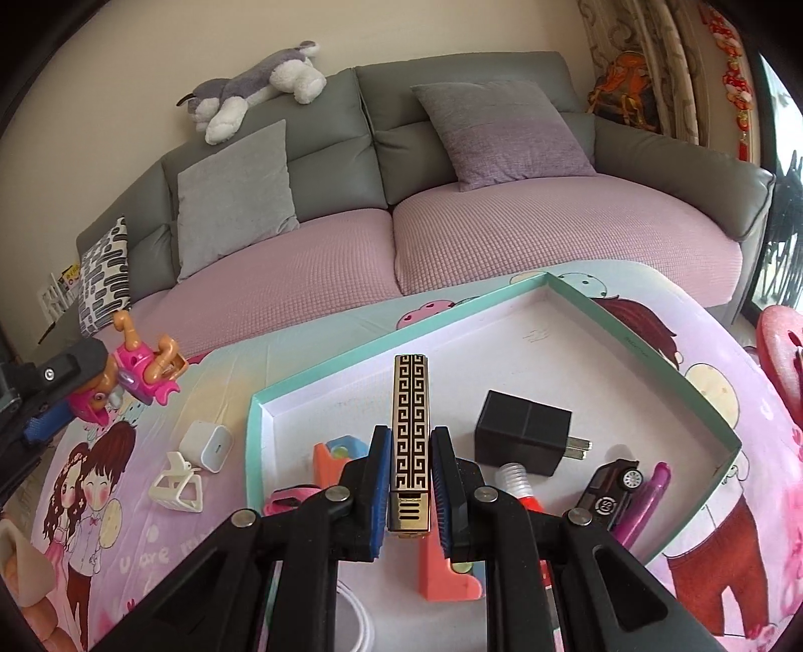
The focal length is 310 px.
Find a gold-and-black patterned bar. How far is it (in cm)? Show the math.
Pixel: (412, 427)
Edges: (393, 443), (428, 444)
Size in pixels = √((428 - 393)² + (444 - 443)²) = 35 px
Actual size ≈ 1.3 cm
Distance = focal length · actual size / size in pixels = 310 · 1.3 / 35 = 11.5 cm
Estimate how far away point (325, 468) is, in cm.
17.9
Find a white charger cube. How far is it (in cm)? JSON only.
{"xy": [206, 443], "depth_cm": 21.6}
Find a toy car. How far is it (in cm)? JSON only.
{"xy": [609, 486], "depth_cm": 12.0}
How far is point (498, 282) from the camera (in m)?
0.329
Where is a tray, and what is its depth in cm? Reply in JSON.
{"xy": [652, 380], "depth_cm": 17.5}
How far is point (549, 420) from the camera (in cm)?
14.9
